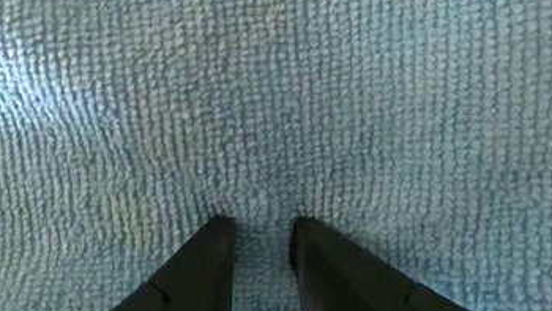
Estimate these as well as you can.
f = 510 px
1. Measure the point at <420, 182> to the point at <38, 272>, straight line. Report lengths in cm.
8.1cm
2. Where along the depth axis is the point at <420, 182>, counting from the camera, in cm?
10.2cm
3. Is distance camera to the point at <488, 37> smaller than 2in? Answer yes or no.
no
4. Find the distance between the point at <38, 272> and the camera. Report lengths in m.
0.104m
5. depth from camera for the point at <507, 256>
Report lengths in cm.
10.4cm
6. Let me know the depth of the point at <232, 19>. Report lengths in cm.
9.6cm
